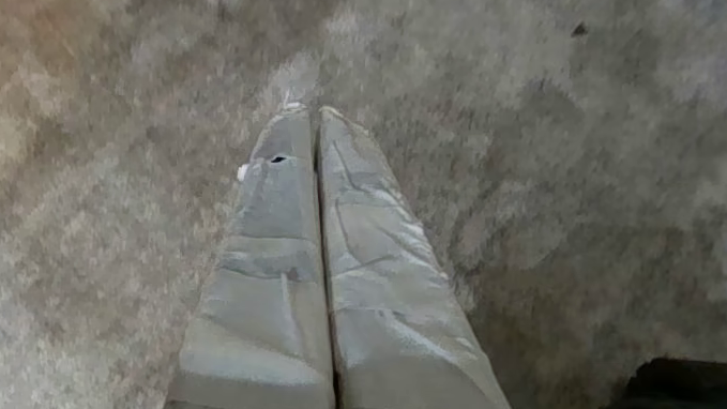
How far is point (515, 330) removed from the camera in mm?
644

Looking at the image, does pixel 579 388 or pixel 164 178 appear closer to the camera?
pixel 164 178

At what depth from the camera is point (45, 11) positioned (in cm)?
58.4

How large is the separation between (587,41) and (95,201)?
466 millimetres

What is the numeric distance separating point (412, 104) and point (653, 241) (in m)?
0.24

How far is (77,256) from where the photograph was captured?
0.58 meters

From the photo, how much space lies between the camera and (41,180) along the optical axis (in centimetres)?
58.0

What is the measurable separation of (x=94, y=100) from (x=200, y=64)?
101 millimetres

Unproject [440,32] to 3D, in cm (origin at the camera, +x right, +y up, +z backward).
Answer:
(6.7, 15.6, -64.1)

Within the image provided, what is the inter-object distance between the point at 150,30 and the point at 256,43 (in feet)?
0.32

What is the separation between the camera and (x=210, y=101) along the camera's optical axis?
0.61 m

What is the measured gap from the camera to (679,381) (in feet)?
1.90

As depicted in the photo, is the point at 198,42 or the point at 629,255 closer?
the point at 198,42

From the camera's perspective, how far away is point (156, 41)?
0.60 metres

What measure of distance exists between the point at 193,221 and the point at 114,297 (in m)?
0.10

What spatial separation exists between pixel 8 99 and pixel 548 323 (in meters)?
0.52

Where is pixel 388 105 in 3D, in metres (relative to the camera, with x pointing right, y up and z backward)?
(0.019, 0.089, -0.631)

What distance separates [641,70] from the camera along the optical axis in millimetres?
668

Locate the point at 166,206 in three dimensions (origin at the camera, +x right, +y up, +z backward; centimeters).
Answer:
(-17.6, -0.2, -59.7)

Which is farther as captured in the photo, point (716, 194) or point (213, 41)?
point (716, 194)

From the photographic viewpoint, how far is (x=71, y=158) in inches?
23.04
